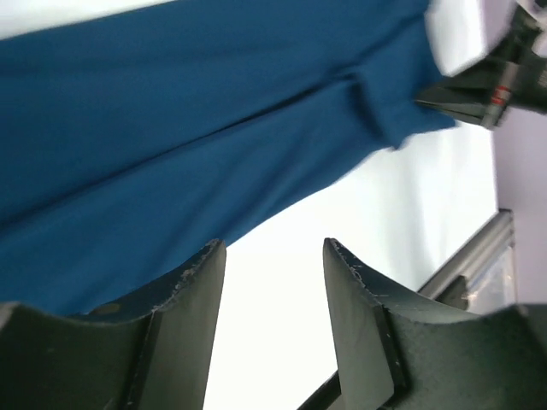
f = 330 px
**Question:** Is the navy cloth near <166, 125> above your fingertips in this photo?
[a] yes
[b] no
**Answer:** a

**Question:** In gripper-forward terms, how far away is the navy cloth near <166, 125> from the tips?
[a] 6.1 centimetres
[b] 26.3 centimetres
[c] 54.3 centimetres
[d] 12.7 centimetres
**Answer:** d

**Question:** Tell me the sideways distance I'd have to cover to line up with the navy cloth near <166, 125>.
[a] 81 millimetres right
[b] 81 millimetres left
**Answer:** b

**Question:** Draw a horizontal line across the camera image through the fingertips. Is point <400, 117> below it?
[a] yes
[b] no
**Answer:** b

